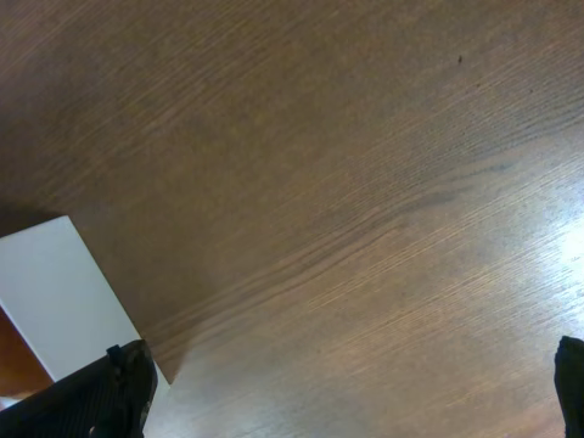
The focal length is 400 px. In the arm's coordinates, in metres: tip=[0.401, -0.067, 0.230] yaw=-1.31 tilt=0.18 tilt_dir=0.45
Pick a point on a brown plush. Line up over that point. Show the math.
Brown plush: pixel (0, 364)
Where the gripper would land: (356, 188)
Error right in the picture ~ -0.274 m
Error up in the picture ~ -0.130 m
Picture right, in the arm's axes = (cos(yaw), sin(yaw)) = (cos(-1.31), sin(-1.31)) = (0.258, -0.966)
Picture up, in the arm's axes = (-sin(yaw), cos(yaw)) = (0.966, 0.258)
Move = error right * picture right + error up * picture up = -0.274 * (0.258, -0.966) + (-0.130) * (0.966, 0.258) = (-0.196, 0.231) m
Target = tip + move = (0.401, -0.067) + (-0.196, 0.231) = (0.205, 0.164) m
Length of the move = sqrt((-0.196)**2 + 0.231**2) = 0.303 m
Lined up already (within 0.02 m)? 0.303 >= 0.02, so no
